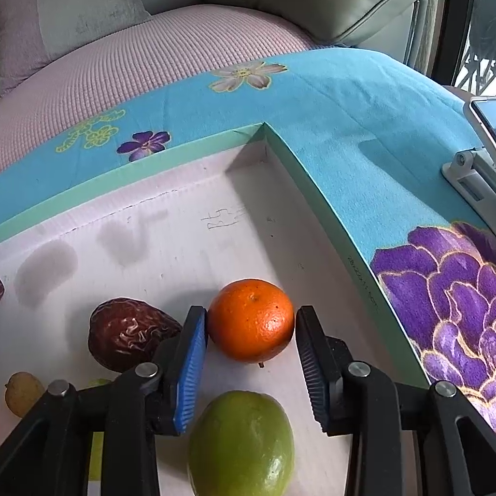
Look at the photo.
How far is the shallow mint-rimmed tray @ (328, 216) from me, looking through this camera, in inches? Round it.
5 inches, roughly.
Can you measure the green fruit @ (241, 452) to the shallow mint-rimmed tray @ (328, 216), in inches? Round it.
Roughly 4 inches.
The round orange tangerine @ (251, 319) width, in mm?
Around 34 millimetres across.
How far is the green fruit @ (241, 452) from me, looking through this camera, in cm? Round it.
I'd estimate 8 centimetres.
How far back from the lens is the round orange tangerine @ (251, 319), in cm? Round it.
That's 11 centimetres.
